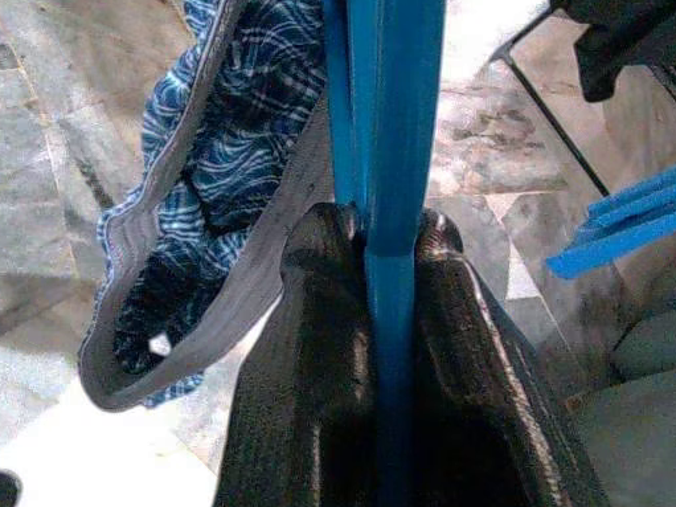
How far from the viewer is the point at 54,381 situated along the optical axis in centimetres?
69.9

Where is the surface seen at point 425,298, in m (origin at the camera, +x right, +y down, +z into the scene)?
(0.011, 0.006, 0.069)

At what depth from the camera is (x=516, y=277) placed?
3.646 feet

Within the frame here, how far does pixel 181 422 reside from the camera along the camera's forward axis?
29.70 inches

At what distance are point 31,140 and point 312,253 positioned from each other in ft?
2.833

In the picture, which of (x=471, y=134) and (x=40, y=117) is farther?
(x=471, y=134)

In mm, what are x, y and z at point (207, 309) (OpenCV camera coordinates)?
(-54, 23, 223)

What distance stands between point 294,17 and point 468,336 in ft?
0.345

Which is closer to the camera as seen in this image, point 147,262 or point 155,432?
point 147,262

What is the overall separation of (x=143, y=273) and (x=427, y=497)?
0.179 metres

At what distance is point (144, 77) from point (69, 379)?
0.508m

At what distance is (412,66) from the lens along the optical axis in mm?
59

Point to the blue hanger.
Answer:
(390, 89)

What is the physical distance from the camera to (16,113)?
0.796m

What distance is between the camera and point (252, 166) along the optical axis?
0.181 m

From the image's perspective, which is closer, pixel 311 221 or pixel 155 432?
pixel 311 221

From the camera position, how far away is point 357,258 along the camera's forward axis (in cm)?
7.6

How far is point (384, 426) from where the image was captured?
0.218 ft
